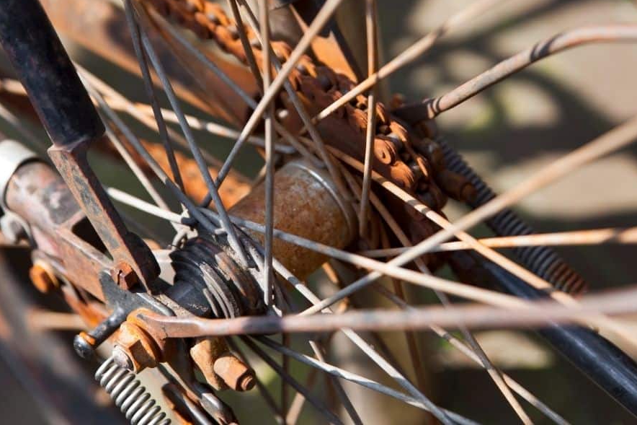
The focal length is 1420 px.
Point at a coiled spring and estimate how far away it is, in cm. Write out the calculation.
Position in the image: (514, 227)
Opposite edges: (437, 138), (575, 294)
Size in pixels = √((575 − 437)² + (294 − 138)²) = 208 px
True size ≈ 10.0 cm
Depth = focal length × true size / size in pixels = 1420 × 10.0 / 208 = 68.3 cm
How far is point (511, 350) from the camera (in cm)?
94.4
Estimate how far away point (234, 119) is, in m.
0.70
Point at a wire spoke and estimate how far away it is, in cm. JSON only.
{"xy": [524, 190], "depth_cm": 50.9}
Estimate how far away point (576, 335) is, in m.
0.64
